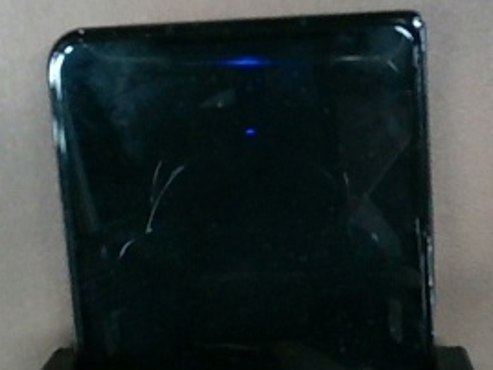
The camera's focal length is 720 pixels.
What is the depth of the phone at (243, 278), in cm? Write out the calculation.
Actual span ≈ 7.0 cm
Edges: (72, 284), (430, 272)
Span in pixels = √((430 - 72)² + (284 - 272)²) = 358 px
Distance from the camera = focal length · actual span / span in pixels = 720 · 7.0 / 358 = 14.1 cm
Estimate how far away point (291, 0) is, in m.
0.140
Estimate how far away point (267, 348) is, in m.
0.140
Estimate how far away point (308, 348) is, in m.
0.140
